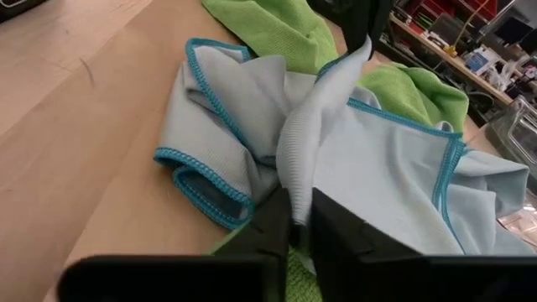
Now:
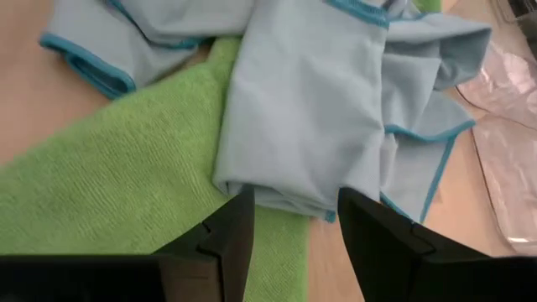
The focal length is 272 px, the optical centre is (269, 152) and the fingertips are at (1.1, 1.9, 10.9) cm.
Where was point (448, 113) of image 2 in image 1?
[512, 248]
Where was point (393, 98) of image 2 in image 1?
[464, 229]
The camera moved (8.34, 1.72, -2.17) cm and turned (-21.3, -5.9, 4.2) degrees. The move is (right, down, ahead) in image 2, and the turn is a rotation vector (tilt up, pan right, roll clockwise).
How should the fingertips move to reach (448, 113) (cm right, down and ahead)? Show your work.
Same point in image 1: (512, 248)
Lens distortion: small
With the camera's turn undone = (512, 248) rotated by (21.3, 5.9, -4.2) degrees = (556, 128)
Shift in x = 556 - 448 = 108 px
Pixels from centre = 556 - 269 = 287 px
Depth = (focal length * move right - pixels from centre * move ahead) / shift = (272 * 8.34 - 287 * (-2.17)) / 108 = (2268.48 - (-622.79)) / 108 = 2891.27 / 108 = 26.8 cm
Right of the camera ~ 17.8 cm
Down from the camera ~ -3.9 cm
From the fingertips = (right, down, depth) - fingertips = (17.8, -3.9, 26.8) - (1.1, 1.9, 10.9) = (16.7, -5.8, 15.9) cm
Is that point where the fingertips would close? no
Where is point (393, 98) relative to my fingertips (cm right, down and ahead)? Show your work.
Same point in image 1: (464, 229)
Lens distortion: small
With the camera's turn undone = (464, 229) rotated by (21.3, 5.9, -4.2) degrees = (506, 112)
Shift in x = 506 - 393 = 113 px
Pixels from centre = 506 - 269 = 237 px
Depth = (focal length * move right - pixels from centre * move ahead) / shift = (272 * 8.34 - 237 * (-2.17)) / 113 = (2268.48 - (-514.29)) / 113 = 2782.77 / 113 = 24.6 cm
Right of the camera = (x - centre x) * depth / focal length = (393 - 269) * 24.6 / 272 = 11.2 cm
Down from the camera = (y - centre y) * depth / focal length = (98 - 152) * 24.6 / 272 = -4.9 cm
From the fingertips = (right, down, depth) - fingertips = (11.2, -4.9, 24.6) - (1.1, 1.9, 10.9) = (10.1, -6.8, 13.7) cm
Is that point where the fingertips would close? no
